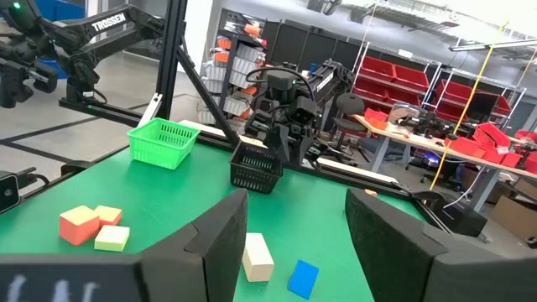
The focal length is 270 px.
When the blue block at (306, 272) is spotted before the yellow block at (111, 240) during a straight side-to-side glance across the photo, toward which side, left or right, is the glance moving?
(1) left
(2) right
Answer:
1
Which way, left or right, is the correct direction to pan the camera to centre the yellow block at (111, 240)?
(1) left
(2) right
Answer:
1
